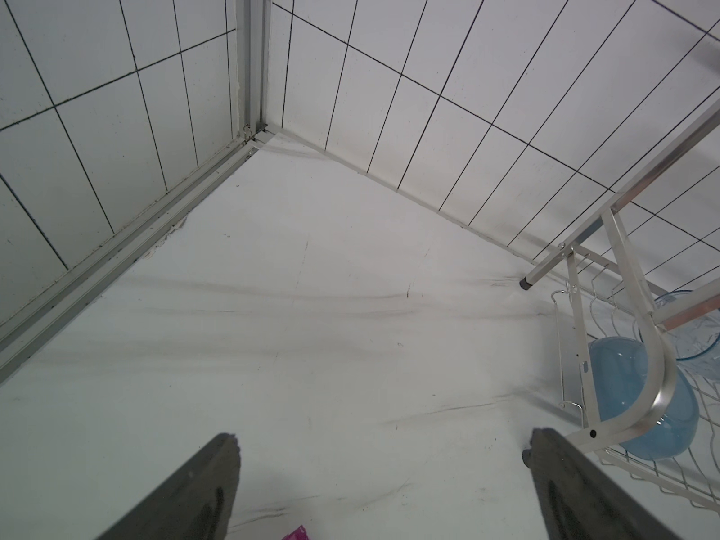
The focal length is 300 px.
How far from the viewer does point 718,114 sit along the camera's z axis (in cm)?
29.9

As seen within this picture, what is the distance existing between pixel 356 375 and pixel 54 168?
0.31 metres

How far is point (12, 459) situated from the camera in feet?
0.64

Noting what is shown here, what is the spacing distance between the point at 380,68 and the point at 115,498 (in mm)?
483

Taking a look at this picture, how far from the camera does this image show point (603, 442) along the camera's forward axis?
0.25 meters

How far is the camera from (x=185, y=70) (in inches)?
13.80

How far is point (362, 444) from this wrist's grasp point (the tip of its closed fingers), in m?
0.19

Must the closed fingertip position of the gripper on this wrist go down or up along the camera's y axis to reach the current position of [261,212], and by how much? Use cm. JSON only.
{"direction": "up", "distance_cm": 11.6}

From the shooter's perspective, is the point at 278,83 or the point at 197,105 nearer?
the point at 197,105

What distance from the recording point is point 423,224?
1.499ft

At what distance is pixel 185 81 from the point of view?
0.35 meters

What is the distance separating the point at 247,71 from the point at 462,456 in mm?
523

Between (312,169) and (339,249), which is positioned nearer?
(339,249)

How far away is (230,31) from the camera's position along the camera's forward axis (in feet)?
1.28

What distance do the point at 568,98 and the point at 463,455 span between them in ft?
1.33

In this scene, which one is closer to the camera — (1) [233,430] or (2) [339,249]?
(1) [233,430]

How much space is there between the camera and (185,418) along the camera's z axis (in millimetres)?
233

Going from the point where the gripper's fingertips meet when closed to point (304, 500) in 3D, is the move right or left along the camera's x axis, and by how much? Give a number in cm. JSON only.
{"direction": "left", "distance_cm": 4.3}

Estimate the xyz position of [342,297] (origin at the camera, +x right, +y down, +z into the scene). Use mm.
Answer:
(-18, 29, 338)

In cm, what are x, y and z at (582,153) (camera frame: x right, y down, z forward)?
(30.0, -14.7, 39.9)

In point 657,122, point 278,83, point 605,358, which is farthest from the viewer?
point 278,83

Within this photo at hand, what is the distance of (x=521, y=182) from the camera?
0.45m

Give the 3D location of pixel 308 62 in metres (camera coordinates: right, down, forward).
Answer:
(-0.072, -0.276, 0.429)

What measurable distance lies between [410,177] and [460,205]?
92 mm

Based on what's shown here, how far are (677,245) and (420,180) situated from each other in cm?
37.7

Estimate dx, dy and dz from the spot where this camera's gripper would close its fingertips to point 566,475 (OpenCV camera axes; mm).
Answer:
(50, -2, -21)

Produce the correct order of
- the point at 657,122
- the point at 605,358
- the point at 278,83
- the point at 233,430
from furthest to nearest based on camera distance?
1. the point at 278,83
2. the point at 657,122
3. the point at 605,358
4. the point at 233,430
